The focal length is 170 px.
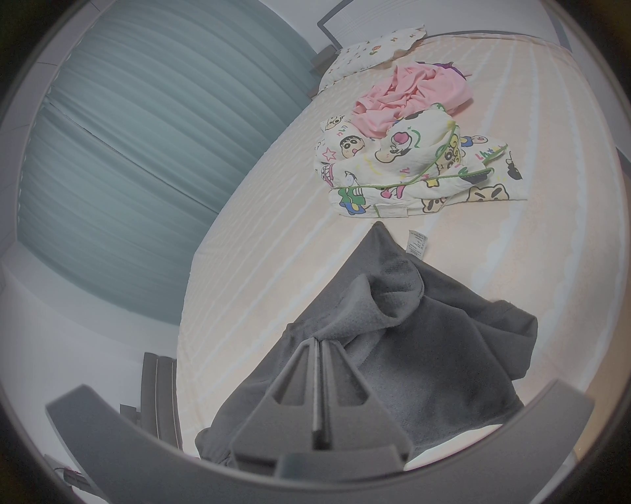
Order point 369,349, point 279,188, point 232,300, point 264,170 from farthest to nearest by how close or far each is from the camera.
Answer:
1. point 264,170
2. point 279,188
3. point 232,300
4. point 369,349

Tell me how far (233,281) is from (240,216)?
0.337 metres

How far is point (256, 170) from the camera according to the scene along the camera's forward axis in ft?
2.965

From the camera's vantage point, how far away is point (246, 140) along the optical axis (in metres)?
1.195

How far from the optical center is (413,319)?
0.122 meters

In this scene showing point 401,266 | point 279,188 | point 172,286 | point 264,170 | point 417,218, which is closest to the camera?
point 401,266

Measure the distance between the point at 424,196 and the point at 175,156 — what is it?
64.60 inches

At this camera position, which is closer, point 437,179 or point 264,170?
point 437,179

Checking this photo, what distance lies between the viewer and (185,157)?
1041mm

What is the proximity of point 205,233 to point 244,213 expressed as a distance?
1091mm

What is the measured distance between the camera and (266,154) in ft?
3.172

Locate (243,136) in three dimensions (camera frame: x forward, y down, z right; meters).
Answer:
(1.166, -0.956, -0.587)

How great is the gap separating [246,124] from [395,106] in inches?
54.87

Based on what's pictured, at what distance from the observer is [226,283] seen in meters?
0.458

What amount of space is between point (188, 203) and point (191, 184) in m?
0.170

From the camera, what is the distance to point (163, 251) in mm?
1297

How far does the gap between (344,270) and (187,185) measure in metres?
1.567

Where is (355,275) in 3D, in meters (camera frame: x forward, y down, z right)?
(0.191, 0.026, 0.046)

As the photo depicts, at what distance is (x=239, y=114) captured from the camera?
3.463 ft

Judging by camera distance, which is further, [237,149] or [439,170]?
[237,149]

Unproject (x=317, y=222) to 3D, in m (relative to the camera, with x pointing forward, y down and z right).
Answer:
(0.300, -0.053, 0.004)

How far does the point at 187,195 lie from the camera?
1192 mm

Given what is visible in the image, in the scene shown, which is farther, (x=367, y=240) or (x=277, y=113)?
(x=277, y=113)
